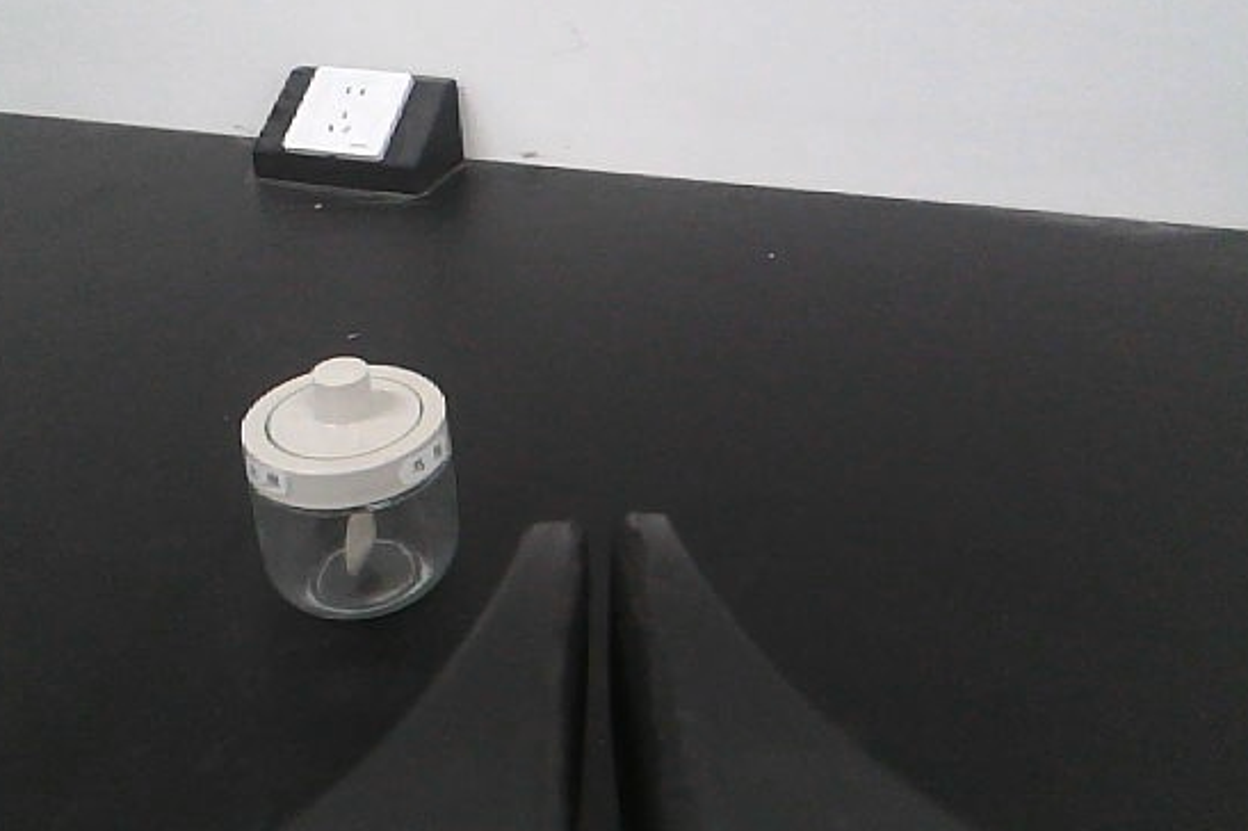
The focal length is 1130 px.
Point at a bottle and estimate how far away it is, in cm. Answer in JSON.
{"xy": [347, 446], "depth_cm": 43.4}
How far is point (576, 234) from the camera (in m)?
0.805
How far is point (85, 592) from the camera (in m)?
0.490
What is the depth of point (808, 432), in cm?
58.0
